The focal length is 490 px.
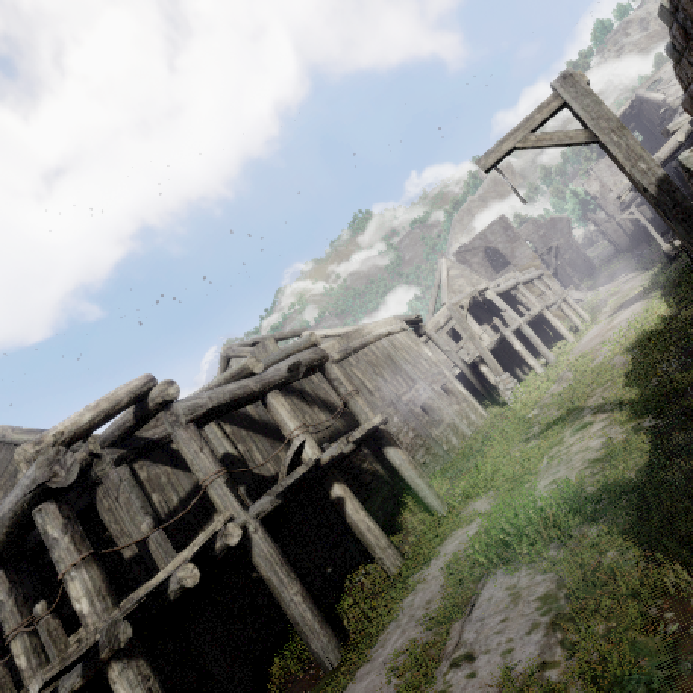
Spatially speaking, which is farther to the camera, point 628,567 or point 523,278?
point 523,278

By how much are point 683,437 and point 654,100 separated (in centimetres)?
3263

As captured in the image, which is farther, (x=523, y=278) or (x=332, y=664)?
(x=523, y=278)

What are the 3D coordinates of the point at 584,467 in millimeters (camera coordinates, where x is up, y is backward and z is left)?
(-1897, -7615, -3774)

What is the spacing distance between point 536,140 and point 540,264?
40.8m

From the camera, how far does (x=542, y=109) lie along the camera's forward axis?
19.5ft

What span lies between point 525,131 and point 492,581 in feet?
19.0

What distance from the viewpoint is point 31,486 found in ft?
21.3

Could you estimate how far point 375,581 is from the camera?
960 centimetres

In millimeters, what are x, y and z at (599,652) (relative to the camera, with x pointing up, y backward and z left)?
(-2498, -3996, -2083)

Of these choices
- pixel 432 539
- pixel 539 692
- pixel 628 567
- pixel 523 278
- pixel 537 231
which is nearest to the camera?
pixel 539 692

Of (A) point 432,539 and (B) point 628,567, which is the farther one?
(A) point 432,539

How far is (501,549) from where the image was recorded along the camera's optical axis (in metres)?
6.41

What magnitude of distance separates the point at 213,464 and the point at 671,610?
6482mm

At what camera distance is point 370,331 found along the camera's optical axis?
19.4 m

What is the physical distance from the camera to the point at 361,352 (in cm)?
1804

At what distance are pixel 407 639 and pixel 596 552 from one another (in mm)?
2660

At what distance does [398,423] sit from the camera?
16.4 metres

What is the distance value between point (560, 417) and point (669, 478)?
534cm

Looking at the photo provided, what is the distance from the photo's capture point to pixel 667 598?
13.6 ft

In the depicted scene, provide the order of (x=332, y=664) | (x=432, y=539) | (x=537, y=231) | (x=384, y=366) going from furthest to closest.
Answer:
1. (x=537, y=231)
2. (x=384, y=366)
3. (x=432, y=539)
4. (x=332, y=664)

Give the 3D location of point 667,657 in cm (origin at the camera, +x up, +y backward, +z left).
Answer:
(-230, -362, -240)

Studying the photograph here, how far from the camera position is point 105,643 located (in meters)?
5.72
